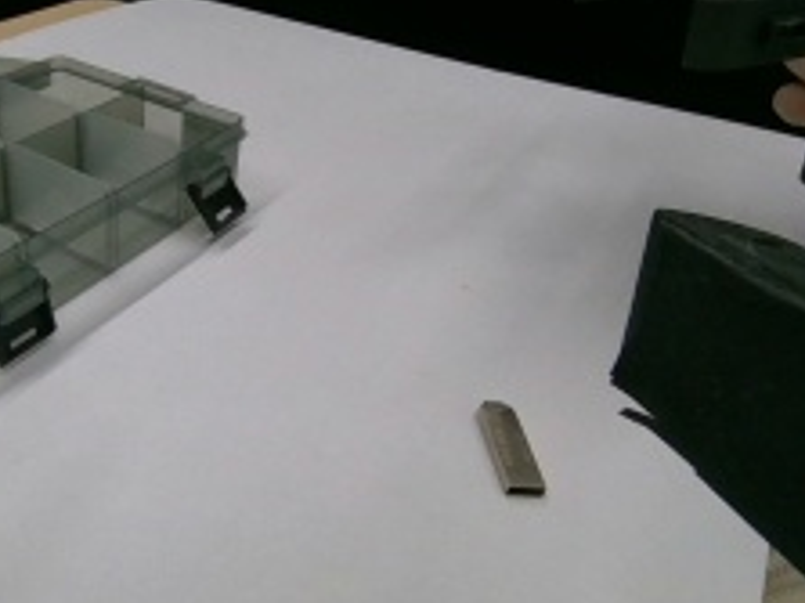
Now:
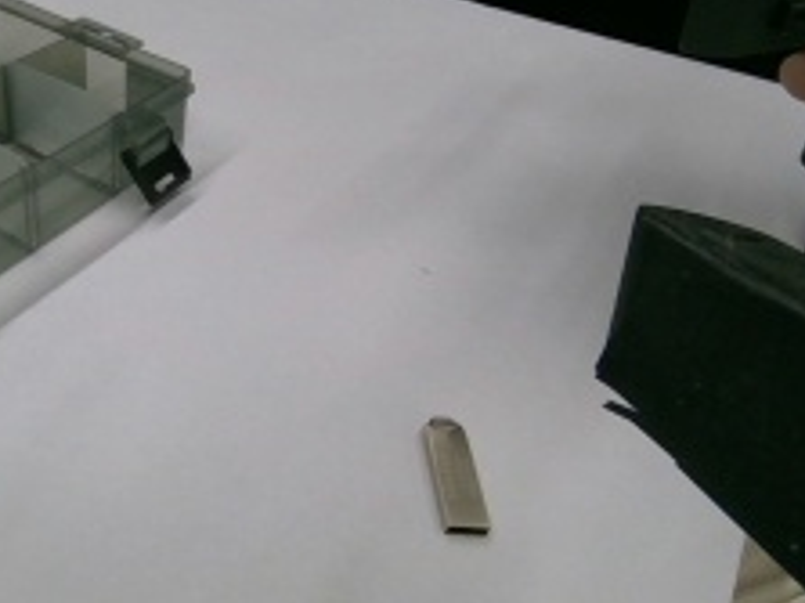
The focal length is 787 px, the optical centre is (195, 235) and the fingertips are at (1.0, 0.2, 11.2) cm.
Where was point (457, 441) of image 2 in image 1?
[509, 419]
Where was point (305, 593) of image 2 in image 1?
[385, 543]
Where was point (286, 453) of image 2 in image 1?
[356, 432]
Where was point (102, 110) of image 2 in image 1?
[169, 149]
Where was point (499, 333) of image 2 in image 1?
[537, 335]
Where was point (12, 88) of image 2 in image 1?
[84, 134]
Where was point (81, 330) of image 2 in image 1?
[161, 335]
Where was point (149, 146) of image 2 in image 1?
[211, 181]
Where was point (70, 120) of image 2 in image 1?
[137, 160]
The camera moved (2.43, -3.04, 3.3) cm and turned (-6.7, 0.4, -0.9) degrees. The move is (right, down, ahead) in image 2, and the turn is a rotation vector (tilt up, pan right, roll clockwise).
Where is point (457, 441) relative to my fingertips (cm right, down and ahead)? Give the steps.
Same point in image 1: (509, 419)
Lens distortion: small
With the camera's turn undone = (509, 419) rotated by (6.7, -0.4, 0.9) degrees = (494, 328)
Parallax in y = 328 − 441 = -113 px
Pixels from centre = 328 − 235 = 93 px
Depth = (focal length × move down − pixels from centre × move ahead) ÷ parallax = (787 × (-3.04) − 93 × 3.3) ÷ (-113) = (-2392.48 − 306.9) ÷ (-113) = -2699.38 ÷ (-113) = 23.9 cm
Right of the camera = (x − centre x) × depth ÷ focal length = (457 − 195) × 23.9 ÷ 787 = 8.0 cm
Down from the camera = (y − centre y) × depth ÷ focal length = (441 − 235) × 23.9 ÷ 787 = 6.3 cm
Offset = (right, down, depth) − fingertips = (8.0, 6.3, 23.9) − (1.0, 0.2, 11.2) = (7.0, 6.1, 12.7) cm
Between the fingers? no
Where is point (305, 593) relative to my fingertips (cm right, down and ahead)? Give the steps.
Same point in image 1: (385, 543)
Lens distortion: small
With the camera's turn undone = (385, 543) rotated by (6.7, -0.4, 0.9) degrees = (368, 443)
Parallax in y = 443 − 593 = -150 px
Pixels from centre = 443 − 235 = 208 px
Depth = (focal length × move down − pixels from centre × move ahead) ÷ parallax = (787 × (-3.04) − 208 × 3.3) ÷ (-150) = (-2392.48 − 686.4) ÷ (-150) = -3078.88 ÷ (-150) = 20.5 cm
Right of the camera = (x − centre x) × depth ÷ focal length = (305 − 195) × 20.5 ÷ 787 = 2.9 cm
Down from the camera = (y − centre y) × depth ÷ focal length = (593 − 235) × 20.5 ÷ 787 = 9.3 cm
Offset = (right, down, depth) − fingertips = (2.9, 9.3, 20.5) − (1.0, 0.2, 11.2) = (1.9, 9.1, 9.3) cm
Between the fingers? no
